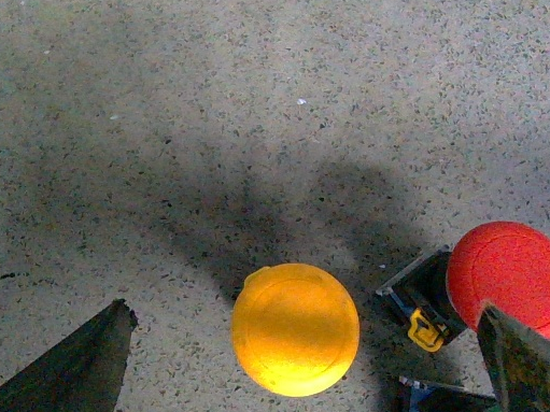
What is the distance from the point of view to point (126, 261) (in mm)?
202

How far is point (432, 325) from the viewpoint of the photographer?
0.539 ft

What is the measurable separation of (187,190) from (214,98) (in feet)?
0.18

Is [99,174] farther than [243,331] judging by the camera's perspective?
Yes

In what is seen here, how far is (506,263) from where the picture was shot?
0.427 feet

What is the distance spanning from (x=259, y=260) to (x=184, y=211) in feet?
0.14

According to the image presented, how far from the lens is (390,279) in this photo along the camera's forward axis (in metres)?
0.20

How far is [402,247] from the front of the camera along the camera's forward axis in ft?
0.69

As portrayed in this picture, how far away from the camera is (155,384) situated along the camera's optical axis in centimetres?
18.8

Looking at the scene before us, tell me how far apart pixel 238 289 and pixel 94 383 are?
0.404 ft

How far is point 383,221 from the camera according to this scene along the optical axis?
0.21 metres

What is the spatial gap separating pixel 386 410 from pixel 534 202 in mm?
129

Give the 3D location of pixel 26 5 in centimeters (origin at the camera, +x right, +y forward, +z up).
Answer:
(-14.3, 24.5, 11.5)

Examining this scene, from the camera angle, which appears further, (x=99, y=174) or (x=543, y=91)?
(x=543, y=91)

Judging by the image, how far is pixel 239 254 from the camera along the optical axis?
0.675 ft

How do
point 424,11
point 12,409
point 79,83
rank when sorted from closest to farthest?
point 12,409, point 79,83, point 424,11

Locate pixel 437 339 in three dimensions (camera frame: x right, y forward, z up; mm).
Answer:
(63, 165, -52)

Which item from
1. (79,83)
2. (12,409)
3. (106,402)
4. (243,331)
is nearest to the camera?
(12,409)

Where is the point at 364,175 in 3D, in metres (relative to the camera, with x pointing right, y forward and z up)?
(0.045, 0.222, 0.015)

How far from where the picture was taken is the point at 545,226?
0.22 metres

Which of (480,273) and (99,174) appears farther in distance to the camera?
(99,174)

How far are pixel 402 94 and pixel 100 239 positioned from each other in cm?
17.6

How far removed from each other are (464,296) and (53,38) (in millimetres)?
244
